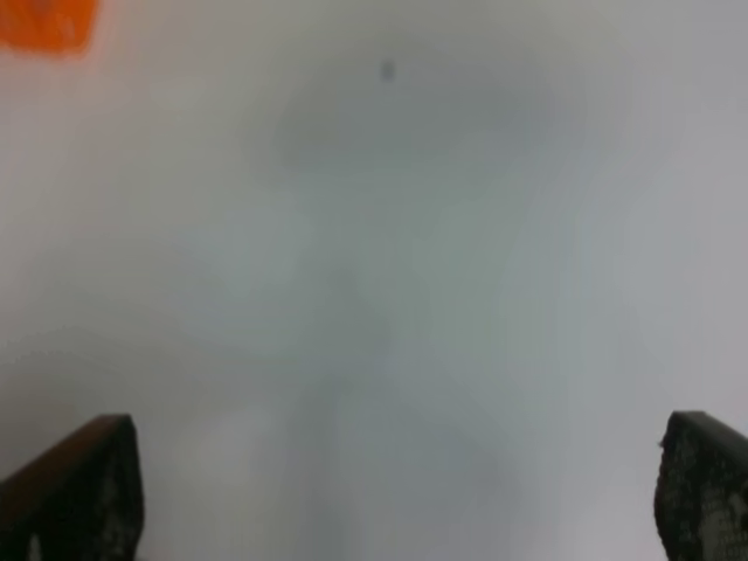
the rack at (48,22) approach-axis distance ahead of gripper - 30 cm
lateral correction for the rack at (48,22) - left
